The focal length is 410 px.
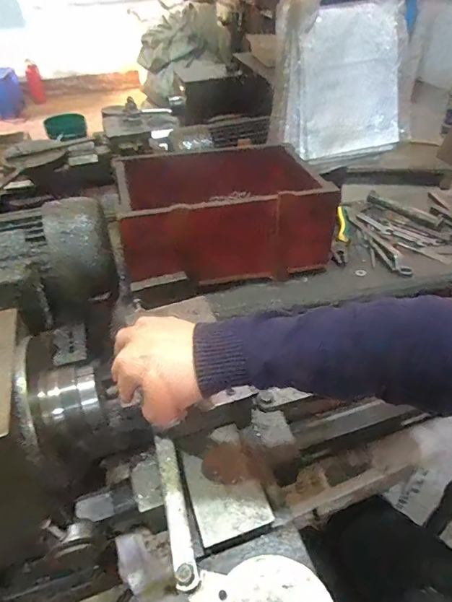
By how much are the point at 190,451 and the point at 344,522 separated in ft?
1.053

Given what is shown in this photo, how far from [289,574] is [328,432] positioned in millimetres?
179

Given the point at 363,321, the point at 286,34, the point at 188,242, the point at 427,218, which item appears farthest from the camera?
the point at 427,218

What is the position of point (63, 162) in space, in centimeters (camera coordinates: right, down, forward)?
(-49.6, -42.3, 124.8)

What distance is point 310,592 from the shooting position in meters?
0.331

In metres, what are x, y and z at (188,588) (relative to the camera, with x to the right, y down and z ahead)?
(-0.031, 0.239, 0.340)

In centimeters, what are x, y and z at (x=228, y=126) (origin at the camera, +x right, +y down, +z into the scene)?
(0.6, -40.8, 95.8)

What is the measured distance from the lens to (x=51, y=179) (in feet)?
4.210

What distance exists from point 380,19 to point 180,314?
29.31 inches

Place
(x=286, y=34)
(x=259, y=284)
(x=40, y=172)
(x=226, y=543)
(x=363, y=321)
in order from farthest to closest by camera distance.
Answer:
(x=40, y=172) → (x=286, y=34) → (x=259, y=284) → (x=226, y=543) → (x=363, y=321)

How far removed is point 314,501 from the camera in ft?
1.883

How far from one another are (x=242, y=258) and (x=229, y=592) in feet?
1.578

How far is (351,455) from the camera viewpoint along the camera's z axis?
1.939 ft

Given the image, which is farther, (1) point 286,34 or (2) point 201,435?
(1) point 286,34

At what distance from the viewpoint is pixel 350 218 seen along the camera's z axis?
905mm

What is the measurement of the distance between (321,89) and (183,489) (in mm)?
807

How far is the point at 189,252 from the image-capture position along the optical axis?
67.2 centimetres

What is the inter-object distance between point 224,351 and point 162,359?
0.169 ft

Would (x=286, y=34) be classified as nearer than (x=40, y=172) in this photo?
Yes

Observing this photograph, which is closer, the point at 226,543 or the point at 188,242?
the point at 226,543

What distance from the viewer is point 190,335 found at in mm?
342

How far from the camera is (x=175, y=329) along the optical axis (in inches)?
13.83

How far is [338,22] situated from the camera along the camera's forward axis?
81.9 cm
